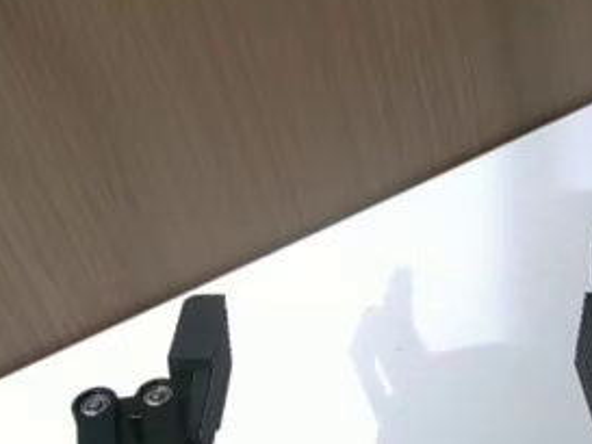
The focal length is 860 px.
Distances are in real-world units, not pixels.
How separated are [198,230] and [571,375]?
181mm

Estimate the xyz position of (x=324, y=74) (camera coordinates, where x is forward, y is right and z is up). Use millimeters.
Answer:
(392, 13, 68)

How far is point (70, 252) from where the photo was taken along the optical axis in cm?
38.7

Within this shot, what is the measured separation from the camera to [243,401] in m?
0.353

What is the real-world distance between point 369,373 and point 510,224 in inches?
4.10

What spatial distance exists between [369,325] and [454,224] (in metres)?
0.073

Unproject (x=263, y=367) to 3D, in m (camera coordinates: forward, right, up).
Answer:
(0.365, -0.013, -0.060)

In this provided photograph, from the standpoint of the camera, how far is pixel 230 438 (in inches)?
13.35

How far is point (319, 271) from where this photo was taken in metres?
0.405

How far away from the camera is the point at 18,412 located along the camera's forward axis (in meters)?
0.380

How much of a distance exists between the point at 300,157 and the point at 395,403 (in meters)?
0.131

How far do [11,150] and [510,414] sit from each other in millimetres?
221

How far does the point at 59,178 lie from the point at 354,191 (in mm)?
142

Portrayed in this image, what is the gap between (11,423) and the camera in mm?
376

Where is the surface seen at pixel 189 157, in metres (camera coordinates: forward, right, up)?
(0.385, -0.047, 0.030)

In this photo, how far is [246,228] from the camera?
41.5 cm

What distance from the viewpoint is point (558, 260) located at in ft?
1.204

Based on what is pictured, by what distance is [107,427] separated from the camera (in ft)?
0.493
